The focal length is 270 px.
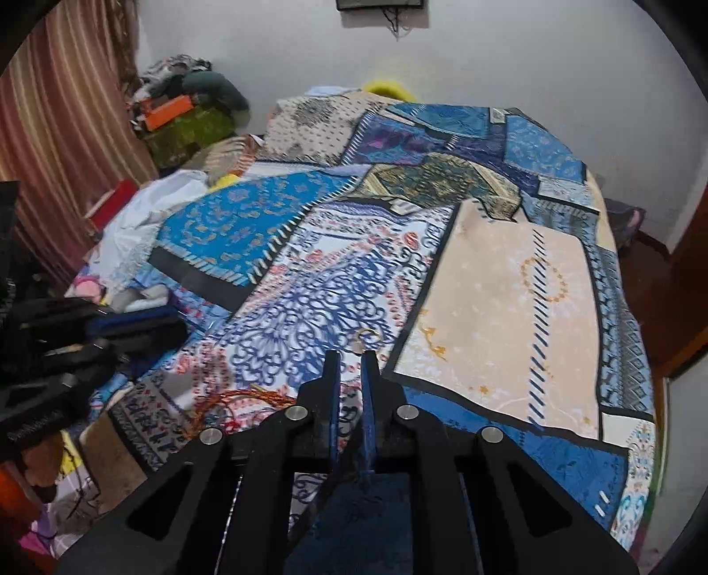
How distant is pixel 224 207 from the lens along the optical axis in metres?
0.343

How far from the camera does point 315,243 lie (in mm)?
283

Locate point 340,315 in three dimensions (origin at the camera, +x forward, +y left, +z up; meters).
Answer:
(0.177, 0.003, -0.014)

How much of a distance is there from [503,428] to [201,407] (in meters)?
0.185

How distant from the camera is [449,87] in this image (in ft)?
3.152

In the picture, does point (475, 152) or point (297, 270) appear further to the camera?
point (475, 152)

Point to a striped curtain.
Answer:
(58, 111)

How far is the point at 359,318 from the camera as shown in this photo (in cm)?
17.8

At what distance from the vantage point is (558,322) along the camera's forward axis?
17.6 cm

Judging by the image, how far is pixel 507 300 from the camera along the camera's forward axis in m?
0.196

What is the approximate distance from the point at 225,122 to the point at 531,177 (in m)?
1.732

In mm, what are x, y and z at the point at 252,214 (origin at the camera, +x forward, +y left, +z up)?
(320, 116, 98)

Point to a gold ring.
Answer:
(365, 337)

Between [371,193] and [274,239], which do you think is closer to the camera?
[274,239]

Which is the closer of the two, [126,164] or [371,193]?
[371,193]

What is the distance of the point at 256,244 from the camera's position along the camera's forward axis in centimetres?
28.8

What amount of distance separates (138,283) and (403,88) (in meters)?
1.372

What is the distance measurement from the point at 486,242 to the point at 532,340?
0.105 meters

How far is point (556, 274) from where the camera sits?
8.20 inches
